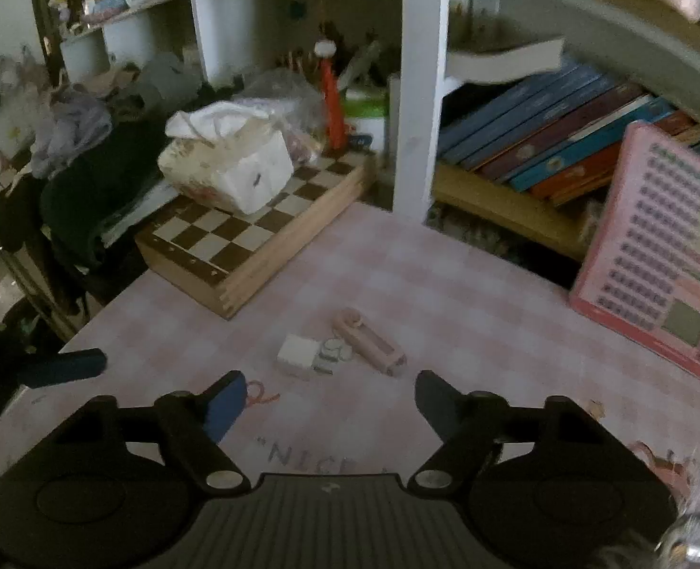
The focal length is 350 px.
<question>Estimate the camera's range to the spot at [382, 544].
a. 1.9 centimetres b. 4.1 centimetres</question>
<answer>b</answer>
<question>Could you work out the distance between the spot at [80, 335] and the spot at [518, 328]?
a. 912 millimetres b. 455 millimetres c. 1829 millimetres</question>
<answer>b</answer>
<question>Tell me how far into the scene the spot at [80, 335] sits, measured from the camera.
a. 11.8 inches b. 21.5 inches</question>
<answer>a</answer>
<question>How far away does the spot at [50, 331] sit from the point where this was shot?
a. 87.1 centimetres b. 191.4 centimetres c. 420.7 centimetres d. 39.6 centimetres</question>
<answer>a</answer>
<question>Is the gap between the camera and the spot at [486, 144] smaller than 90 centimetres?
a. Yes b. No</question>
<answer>a</answer>
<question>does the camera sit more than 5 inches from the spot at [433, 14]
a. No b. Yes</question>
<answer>b</answer>
